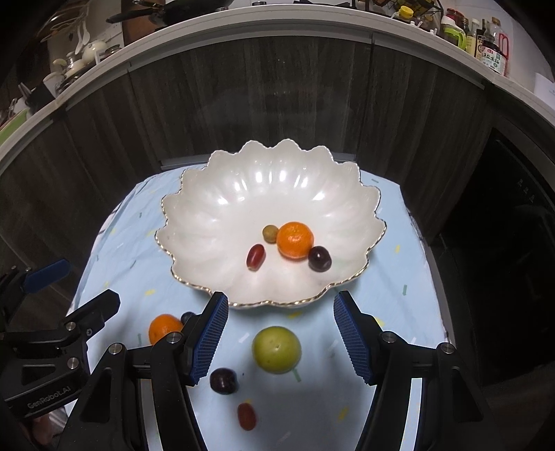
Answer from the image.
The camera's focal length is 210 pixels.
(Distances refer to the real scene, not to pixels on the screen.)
The segment joining the spot at <314, 248> and the spot at <302, 95> has a length of 37 centimetres.
The spot at <302, 95> has a depth from the camera of 41 centimetres.
The estimated depth of the spot at <433, 203> from the camera is 62 centimetres.
Weighing the spot at <138, 345> against the spot at <404, 194> for camera distance, the nearer is the spot at <138, 345>.
In this photo, of the spot at <330, 265> and the spot at <273, 106>, the more distant one is the spot at <273, 106>.
The spot at <314, 248> has a depth from the camera of 25 centimetres.
